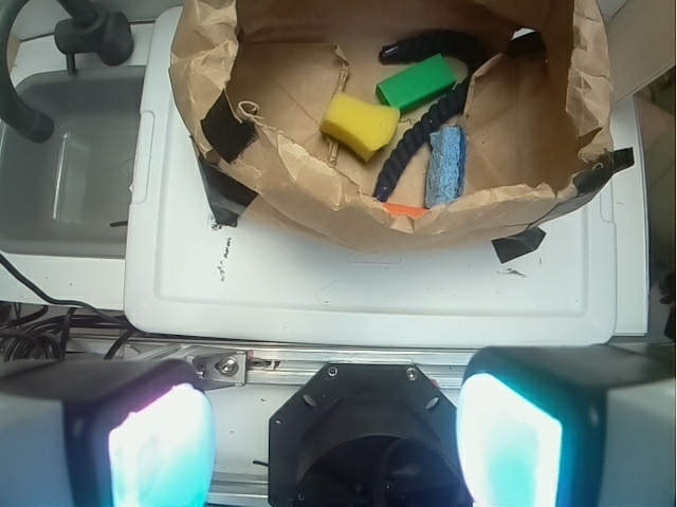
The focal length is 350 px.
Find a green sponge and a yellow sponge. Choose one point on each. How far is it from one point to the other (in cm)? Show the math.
Green sponge: pixel (418, 82), depth ≈ 28.4 cm
Yellow sponge: pixel (361, 124), depth ≈ 26.0 cm
Offset across the image ≈ 6.8 cm
Depth offset = 28.4 - 26.0 = 2.4 cm
Distance = sqrt(offset across the image^2 + depth offset^2) = sqrt(6.8^2 + 2.4^2) = 7.2 cm
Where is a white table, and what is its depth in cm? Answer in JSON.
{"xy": [361, 292], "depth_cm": 28.4}
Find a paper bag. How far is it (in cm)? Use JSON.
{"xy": [348, 216], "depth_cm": 16.6}
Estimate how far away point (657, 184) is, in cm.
39.4
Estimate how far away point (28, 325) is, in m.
0.291
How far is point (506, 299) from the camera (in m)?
0.281
